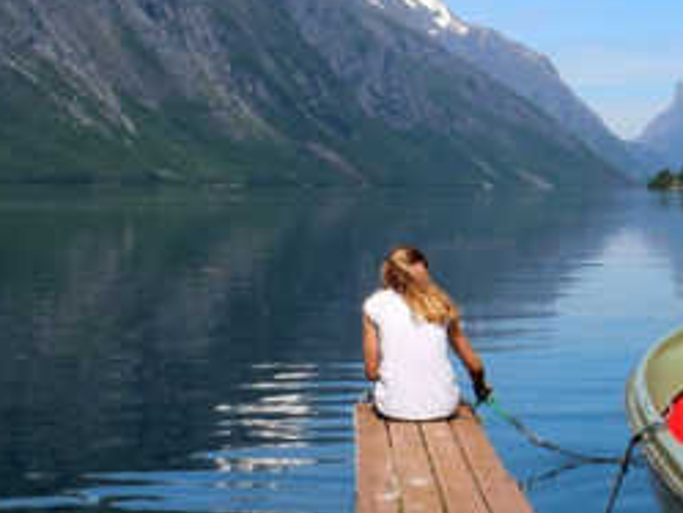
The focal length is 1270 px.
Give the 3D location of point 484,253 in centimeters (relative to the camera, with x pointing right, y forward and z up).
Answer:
(791, 7034, 13)

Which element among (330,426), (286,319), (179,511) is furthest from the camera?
(286,319)

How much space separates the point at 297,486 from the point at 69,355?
1406 cm

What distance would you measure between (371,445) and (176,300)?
29.4 metres

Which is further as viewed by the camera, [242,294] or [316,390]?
[242,294]

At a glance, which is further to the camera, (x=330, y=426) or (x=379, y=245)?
(x=379, y=245)

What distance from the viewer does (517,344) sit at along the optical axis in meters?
32.6

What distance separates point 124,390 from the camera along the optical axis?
2621cm

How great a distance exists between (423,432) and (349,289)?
32.4 metres

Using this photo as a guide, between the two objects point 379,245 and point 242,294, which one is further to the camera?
point 379,245

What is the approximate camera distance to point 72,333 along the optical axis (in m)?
34.8

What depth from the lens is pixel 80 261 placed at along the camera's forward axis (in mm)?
59574

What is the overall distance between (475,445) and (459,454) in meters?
0.48

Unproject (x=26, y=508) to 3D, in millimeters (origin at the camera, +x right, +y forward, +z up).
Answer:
(-3954, 17305, -3180)

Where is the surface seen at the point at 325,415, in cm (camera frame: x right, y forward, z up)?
(-25, 2339, -282)

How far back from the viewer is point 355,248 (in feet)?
240

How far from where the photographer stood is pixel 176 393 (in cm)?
2595

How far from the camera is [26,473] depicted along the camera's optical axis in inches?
763

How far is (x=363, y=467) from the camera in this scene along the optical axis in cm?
1354

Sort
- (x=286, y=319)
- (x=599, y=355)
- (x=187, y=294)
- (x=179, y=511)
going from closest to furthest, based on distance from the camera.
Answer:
(x=179, y=511)
(x=599, y=355)
(x=286, y=319)
(x=187, y=294)

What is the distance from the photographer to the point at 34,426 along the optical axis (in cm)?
2279

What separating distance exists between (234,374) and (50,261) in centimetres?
3280

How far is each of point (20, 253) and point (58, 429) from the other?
4272 cm
